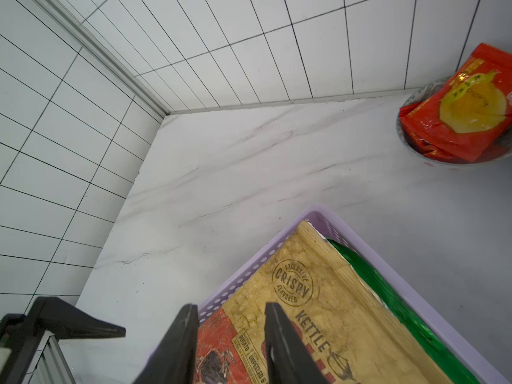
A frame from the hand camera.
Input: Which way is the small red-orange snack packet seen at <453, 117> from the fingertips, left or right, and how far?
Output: From here, 0.251 meters to the right.
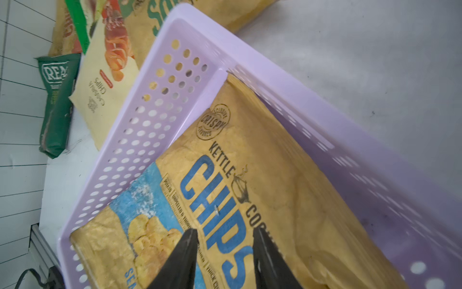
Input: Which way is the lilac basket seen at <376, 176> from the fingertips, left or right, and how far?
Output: From here, 0.074 meters to the right.
